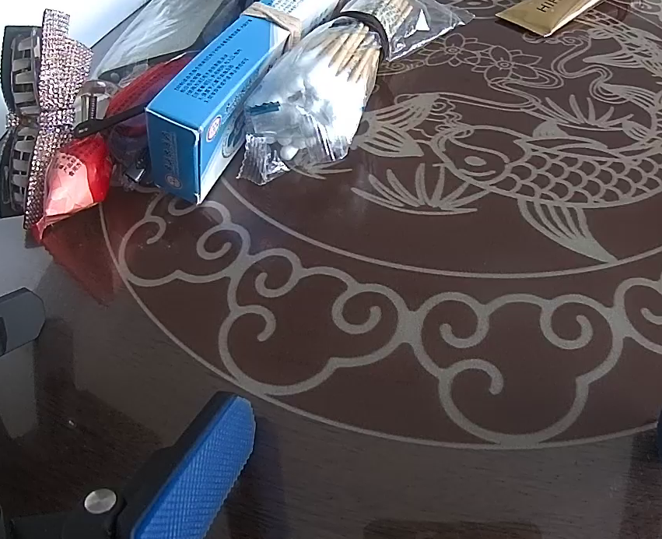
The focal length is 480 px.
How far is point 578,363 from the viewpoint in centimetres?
10.9

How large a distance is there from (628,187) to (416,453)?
0.368 ft

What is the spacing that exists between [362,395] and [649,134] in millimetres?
146

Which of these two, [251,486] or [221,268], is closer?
[251,486]

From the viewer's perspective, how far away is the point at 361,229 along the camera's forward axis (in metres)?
0.149

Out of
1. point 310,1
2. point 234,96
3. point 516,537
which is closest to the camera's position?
point 516,537

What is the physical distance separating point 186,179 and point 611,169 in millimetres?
148

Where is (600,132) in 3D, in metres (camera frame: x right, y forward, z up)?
(0.100, 0.155, 0.053)

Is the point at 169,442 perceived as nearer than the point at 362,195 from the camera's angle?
Yes

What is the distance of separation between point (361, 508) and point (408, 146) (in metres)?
0.121

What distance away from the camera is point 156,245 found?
0.164m

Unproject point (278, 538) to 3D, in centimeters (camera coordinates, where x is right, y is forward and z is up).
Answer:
(-1.6, 10.1, -6.3)

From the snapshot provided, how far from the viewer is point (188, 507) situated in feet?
0.269

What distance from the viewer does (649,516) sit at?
0.271 feet

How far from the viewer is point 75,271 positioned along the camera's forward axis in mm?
167

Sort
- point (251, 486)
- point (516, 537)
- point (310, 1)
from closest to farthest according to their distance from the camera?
point (516, 537), point (251, 486), point (310, 1)

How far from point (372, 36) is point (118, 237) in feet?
0.414

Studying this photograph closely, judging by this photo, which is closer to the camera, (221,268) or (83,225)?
(221,268)

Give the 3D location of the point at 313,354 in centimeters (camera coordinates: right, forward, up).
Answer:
(-0.5, 12.8, -2.3)

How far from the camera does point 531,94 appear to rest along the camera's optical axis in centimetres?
17.4

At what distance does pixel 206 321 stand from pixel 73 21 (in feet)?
0.947

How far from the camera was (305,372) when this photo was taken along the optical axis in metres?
0.125

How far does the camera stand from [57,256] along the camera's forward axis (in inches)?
6.85
